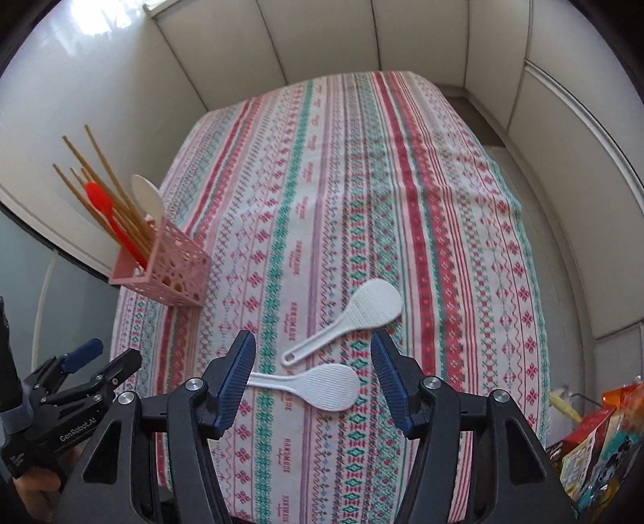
depth reading for point <245, 87>: 32.9 inches.
point <340, 398> distance to camera: 8.2 inches.
straight-line distance the white spoon at pixel <148, 193> to point <215, 201>: 6.8 inches.
